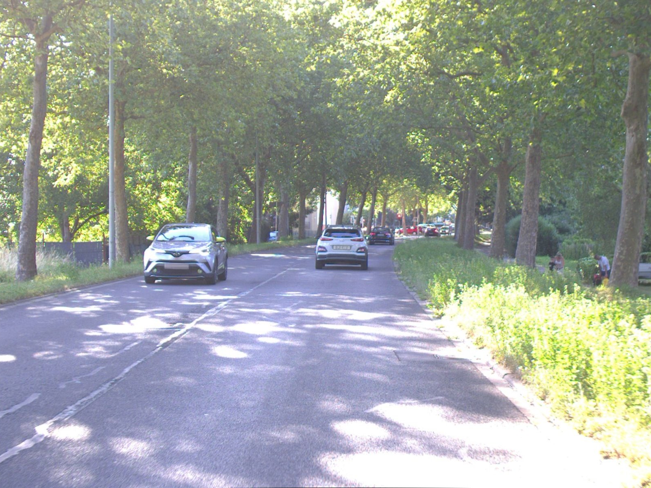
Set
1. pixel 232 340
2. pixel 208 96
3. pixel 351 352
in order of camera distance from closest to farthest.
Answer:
1. pixel 351 352
2. pixel 232 340
3. pixel 208 96

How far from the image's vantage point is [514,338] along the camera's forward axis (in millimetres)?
15033

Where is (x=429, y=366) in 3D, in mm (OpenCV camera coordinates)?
(1138, 1341, 15311)

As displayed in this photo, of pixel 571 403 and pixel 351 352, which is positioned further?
pixel 351 352

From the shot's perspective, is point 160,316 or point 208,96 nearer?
point 160,316

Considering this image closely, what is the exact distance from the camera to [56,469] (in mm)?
8590

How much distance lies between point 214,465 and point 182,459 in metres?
0.24

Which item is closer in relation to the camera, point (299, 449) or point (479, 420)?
point (299, 449)

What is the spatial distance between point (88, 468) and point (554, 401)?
483 centimetres

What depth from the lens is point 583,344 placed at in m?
12.1

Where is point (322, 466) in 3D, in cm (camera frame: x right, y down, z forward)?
(-2, 140, 883)

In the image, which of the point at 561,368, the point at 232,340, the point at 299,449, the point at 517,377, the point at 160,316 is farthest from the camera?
the point at 160,316

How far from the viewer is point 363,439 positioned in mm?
9955

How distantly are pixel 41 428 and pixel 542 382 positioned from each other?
15.5 feet

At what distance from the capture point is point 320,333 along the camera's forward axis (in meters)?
19.3

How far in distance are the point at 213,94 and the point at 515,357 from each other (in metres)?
32.2

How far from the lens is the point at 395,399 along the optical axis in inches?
485

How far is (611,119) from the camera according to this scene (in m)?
37.7

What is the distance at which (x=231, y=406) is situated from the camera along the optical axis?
11.6 m

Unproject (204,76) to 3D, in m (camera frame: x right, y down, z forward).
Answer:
(-3.80, -5.22, 43.77)

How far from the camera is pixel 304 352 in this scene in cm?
1664

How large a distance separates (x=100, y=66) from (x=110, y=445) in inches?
1395

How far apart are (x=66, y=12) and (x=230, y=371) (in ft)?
70.1
